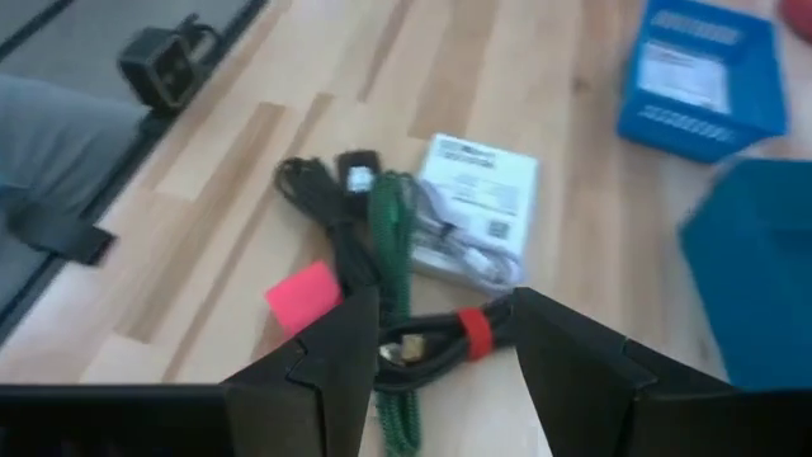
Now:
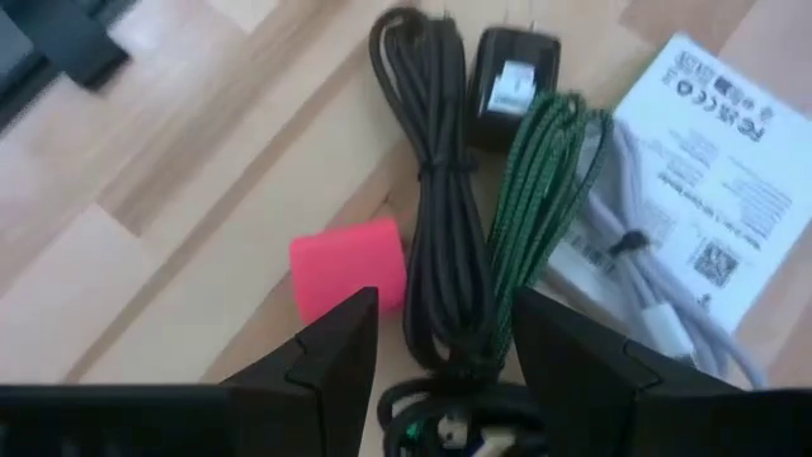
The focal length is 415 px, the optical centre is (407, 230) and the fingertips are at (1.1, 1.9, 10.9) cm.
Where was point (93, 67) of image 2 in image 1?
[92, 249]
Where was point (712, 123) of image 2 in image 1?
[468, 167]
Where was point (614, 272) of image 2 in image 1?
[448, 250]
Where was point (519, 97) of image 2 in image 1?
[364, 181]
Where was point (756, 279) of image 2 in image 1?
[520, 229]
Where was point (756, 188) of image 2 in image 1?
[502, 189]
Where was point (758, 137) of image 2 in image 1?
[492, 166]
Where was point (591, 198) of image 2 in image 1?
[419, 215]
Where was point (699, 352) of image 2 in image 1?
[494, 263]
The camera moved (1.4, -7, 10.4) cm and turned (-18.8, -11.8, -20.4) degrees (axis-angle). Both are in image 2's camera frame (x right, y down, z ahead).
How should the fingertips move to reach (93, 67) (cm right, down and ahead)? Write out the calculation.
Match in image 1: (92, 249)
Lens distortion: small
With the camera's turn undone = (92, 249) rotated by (18.8, 11.8, 20.4) degrees = (226, 24)
Parallax in x = 226 - 93 = 133 px
Pixels from centre = 226 - 407 = -181 px
Depth = (focal length × move right - pixels from centre × move ahead) / parallax = (415 × 1.4 - (-181) × 10.4) / 133 = (581 - (-1882.4)) / 133 = 2463.4 / 133 = 18.5 cm
Right of the camera ≈ -14.2 cm
Down from the camera ≈ -7.4 cm
From the fingertips = (right, down, depth) - fingertips = (-14.2, -7.4, 18.5) - (1.1, 1.9, 10.9) = (-15.3, -9.3, 7.6) cm
Between the fingers? no
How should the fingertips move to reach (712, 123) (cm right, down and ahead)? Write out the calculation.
Match in image 1: (468, 167)
Lens distortion: small
With the camera's turn undone = (468, 167) rotated by (18.8, 11.8, 20.4) degrees = (619, 56)
Parallax in x = 619 - 712 = -93 px
Pixels from centre = 619 - 407 = 212 px
Depth = (focal length × move right - pixels from centre × move ahead) / parallax = (415 × 1.4 - 212 × 10.4) / (-93) = (581 - 2204.8) / (-93) = -1623.8 / (-93) = 17.5 cm
Right of the camera ≈ 13.1 cm
Down from the camera ≈ -4.6 cm
From the fingertips = (right, down, depth) - fingertips = (13.1, -4.6, 17.5) - (1.1, 1.9, 10.9) = (12.0, -6.5, 6.6) cm
Between the fingers? no
